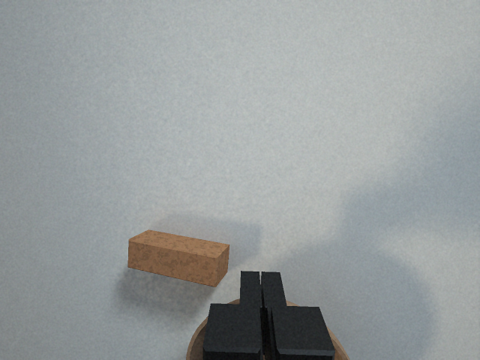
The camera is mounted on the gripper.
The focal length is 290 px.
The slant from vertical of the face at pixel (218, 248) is 0 degrees.
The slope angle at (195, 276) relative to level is 0 degrees.
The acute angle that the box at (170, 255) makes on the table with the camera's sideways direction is 5 degrees.
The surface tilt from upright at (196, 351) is 13 degrees.
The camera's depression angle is 73 degrees.
